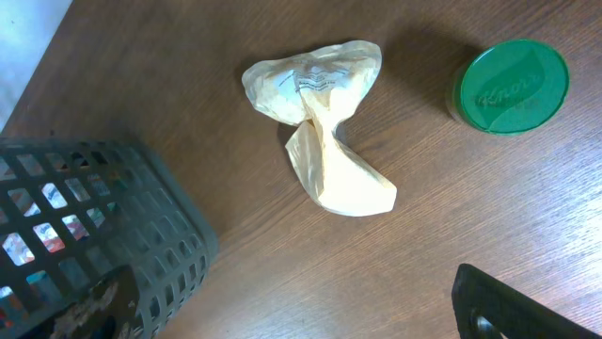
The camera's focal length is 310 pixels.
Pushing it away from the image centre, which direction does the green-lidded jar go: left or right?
right

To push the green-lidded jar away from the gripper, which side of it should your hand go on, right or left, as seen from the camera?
left

